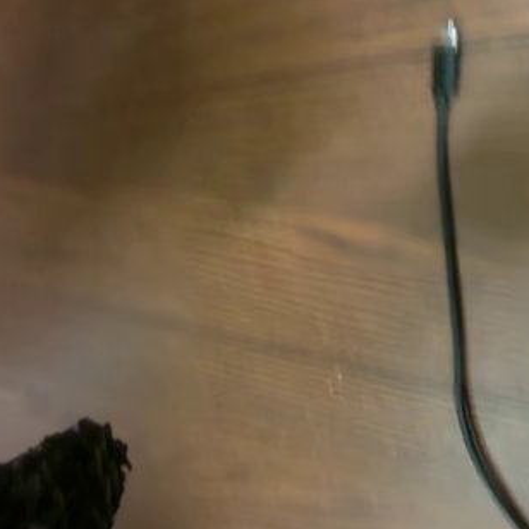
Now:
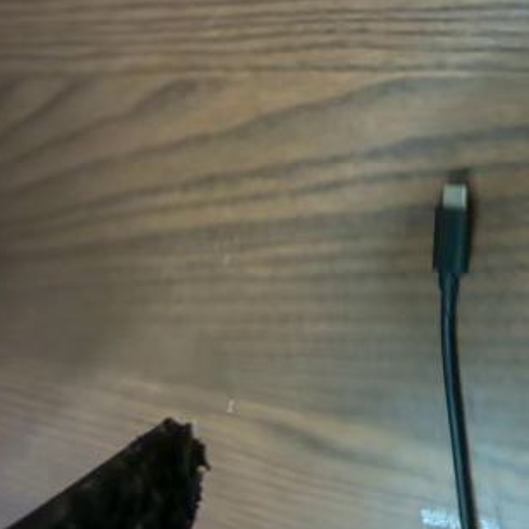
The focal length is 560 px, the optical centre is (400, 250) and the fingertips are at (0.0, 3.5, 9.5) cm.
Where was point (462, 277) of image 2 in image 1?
[453, 101]
